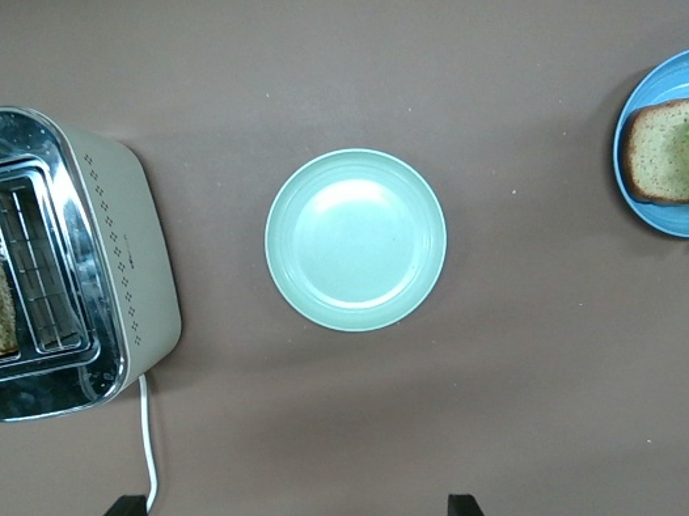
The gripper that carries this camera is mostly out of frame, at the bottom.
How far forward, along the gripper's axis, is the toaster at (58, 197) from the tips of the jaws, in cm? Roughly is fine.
24

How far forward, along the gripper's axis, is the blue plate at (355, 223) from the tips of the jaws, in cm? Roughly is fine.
42

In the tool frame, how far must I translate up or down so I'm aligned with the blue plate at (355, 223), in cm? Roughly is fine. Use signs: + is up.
13

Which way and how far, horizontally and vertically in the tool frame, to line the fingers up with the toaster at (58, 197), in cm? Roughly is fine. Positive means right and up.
(-20, 13)

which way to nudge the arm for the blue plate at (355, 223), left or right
right

